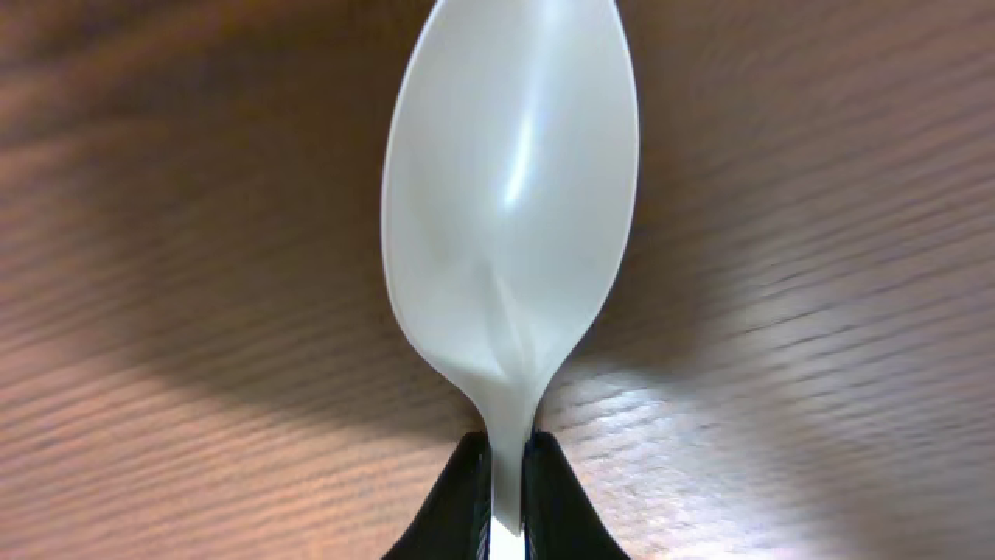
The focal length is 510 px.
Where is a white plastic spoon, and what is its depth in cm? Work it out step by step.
Pixel: (510, 203)
Endpoints: (386, 279), (614, 279)
Apparent size = 614 - 386 = 228 px
Physical size ≈ 3.8 cm
Depth = focal length × physical size / apparent size = 510 × 3.8 / 228 = 8.5 cm
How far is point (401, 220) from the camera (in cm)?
7.9
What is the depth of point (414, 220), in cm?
7.9
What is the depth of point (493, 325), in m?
0.086
